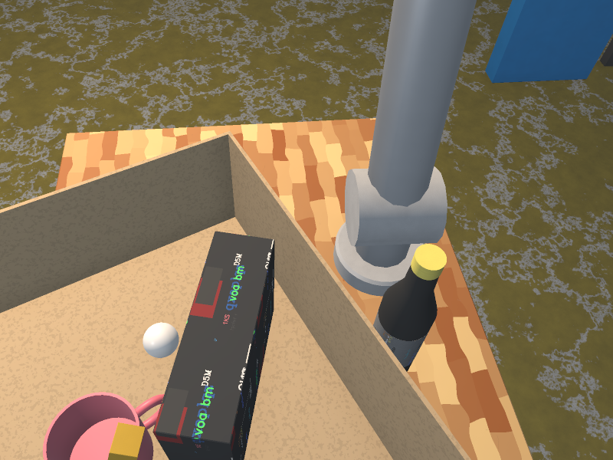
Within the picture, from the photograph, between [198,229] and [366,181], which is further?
[198,229]

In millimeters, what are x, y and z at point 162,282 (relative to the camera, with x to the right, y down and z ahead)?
(-198, 72, 713)

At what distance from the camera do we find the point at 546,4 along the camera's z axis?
201.9cm

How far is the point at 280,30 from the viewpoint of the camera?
2459 millimetres

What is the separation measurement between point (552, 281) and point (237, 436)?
57.55 inches

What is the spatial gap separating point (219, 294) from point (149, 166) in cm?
20.3

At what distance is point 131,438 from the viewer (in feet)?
1.57

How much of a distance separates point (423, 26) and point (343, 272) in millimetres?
353

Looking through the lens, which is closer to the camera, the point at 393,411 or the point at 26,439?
the point at 393,411

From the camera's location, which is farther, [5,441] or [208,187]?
[208,187]

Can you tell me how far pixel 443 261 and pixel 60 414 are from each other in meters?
0.41

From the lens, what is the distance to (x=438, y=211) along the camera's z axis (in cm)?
62.3

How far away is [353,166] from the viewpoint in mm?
875

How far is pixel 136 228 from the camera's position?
692 mm

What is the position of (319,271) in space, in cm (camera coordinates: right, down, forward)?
(1.4, 4.5, 56.3)

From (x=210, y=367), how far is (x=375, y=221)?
0.856 ft

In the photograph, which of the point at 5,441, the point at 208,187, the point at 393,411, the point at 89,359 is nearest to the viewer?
the point at 393,411

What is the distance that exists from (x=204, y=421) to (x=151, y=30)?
232.2 centimetres

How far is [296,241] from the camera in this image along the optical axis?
591mm

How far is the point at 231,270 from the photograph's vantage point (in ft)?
1.78

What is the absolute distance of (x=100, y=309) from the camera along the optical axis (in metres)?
0.68

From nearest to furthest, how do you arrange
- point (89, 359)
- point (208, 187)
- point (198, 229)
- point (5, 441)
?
1. point (5, 441)
2. point (89, 359)
3. point (208, 187)
4. point (198, 229)

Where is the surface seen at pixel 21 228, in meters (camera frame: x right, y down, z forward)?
(-0.326, -0.001, 0.592)
